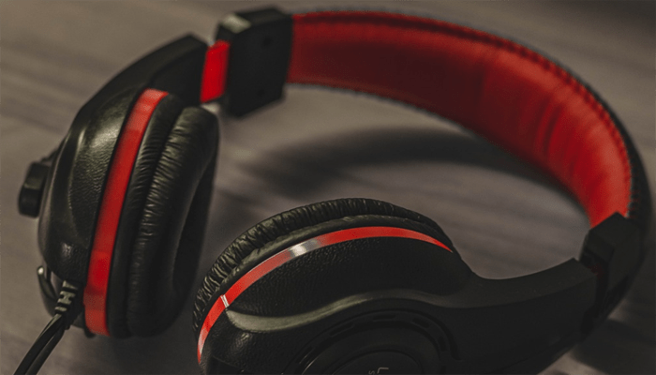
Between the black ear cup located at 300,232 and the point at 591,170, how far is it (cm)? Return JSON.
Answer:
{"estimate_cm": 16.6}
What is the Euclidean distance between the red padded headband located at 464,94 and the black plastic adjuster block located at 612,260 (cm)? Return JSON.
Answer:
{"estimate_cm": 15.4}
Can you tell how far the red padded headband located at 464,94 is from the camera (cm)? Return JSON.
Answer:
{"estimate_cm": 50.5}
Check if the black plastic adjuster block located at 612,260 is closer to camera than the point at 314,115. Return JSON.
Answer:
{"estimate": true}
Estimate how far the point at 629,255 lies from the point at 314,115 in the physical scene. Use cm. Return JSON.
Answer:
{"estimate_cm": 20.2}
